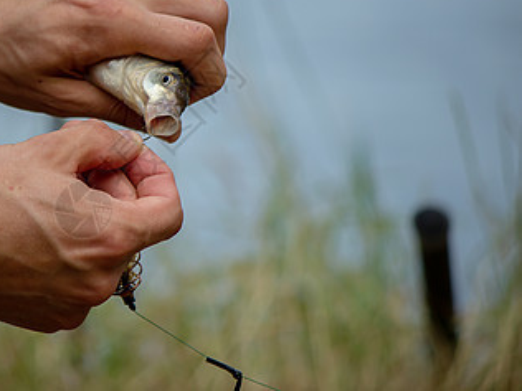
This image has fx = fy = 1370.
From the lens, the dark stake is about 1199 mm away.
